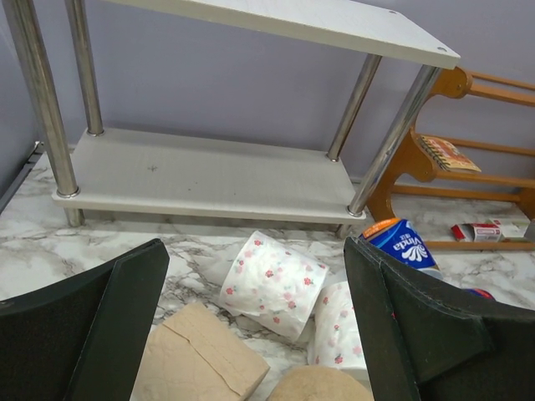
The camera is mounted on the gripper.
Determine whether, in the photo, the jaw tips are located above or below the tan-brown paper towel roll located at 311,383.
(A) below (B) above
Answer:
B
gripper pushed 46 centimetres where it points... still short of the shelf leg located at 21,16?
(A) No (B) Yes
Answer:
A
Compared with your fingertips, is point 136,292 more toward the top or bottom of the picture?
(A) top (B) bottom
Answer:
B
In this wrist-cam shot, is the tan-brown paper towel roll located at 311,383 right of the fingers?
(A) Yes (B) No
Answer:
A
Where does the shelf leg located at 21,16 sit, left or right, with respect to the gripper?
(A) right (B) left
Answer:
B
